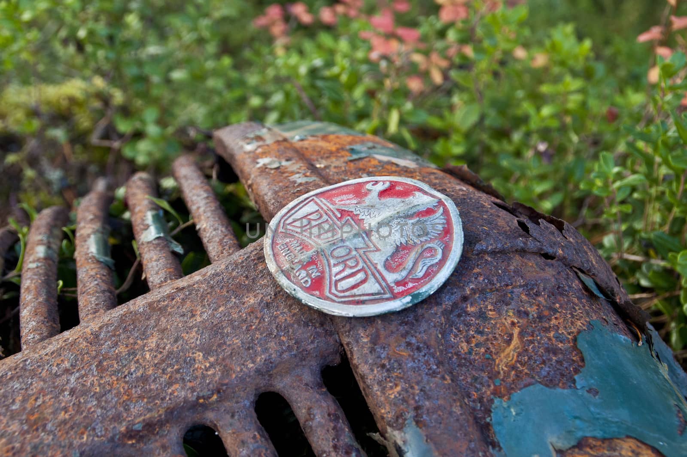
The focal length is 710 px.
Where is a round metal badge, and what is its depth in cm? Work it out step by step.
Location: (365, 245)
Endpoints: (266, 257), (462, 232)
Size in the image = sqrt((462 - 266)^2 + (257 - 232)^2) = 198 px
Physical size ≈ 6.9 cm
Depth = focal length * physical size / size in the image = 710 * 6.9 / 198 = 24.7 cm
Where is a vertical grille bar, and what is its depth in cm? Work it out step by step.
Location: (41, 278)
Endpoints: (31, 345), (50, 208)
Size in the image = sqrt((50 - 31)^2 + (345 - 208)^2) = 138 px
Physical size ≈ 5.4 cm
Depth = focal length * physical size / size in the image = 710 * 5.4 / 138 = 27.8 cm
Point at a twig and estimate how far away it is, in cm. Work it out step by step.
Location: (658, 299)
Endpoints: (639, 307), (679, 290)
Size in the image = sqrt((679 - 639)^2 + (307 - 290)^2) = 43 px
Physical size ≈ 2.1 cm
Depth = focal length * physical size / size in the image = 710 * 2.1 / 43 = 34.7 cm
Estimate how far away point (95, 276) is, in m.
0.276
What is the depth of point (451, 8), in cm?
44.8
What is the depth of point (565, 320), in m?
0.238
